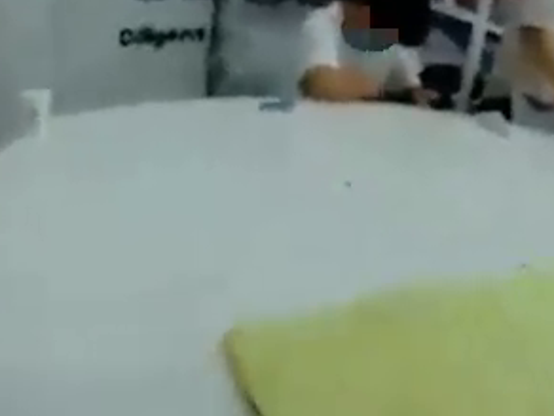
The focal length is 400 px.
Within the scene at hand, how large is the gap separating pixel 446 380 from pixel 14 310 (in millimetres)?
276

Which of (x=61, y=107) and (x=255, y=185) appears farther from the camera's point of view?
(x=61, y=107)

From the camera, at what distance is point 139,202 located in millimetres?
381

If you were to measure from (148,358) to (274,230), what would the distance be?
0.163 metres

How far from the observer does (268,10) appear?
2403 mm

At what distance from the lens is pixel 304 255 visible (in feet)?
0.981

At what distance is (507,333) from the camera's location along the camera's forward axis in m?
0.218

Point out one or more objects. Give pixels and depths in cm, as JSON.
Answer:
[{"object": "white bench", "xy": [67, 302], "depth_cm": 23.8}, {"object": "pale yellow-green garment", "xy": [503, 407], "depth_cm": 16.4}]

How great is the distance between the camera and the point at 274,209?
0.371 m

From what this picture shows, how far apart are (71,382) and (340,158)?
43.7 centimetres

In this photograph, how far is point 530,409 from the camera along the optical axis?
0.161 metres

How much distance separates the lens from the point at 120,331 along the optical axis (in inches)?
8.50

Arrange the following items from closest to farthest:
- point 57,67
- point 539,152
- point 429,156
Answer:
1. point 429,156
2. point 539,152
3. point 57,67

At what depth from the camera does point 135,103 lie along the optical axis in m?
2.438

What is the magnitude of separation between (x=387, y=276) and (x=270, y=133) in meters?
0.411

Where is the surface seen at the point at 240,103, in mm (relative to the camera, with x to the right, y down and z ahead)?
(-90, -239, 903)

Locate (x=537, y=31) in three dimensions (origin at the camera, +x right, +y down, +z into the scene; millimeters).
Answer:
(912, -740, 1202)

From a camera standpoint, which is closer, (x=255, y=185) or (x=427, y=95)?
(x=255, y=185)
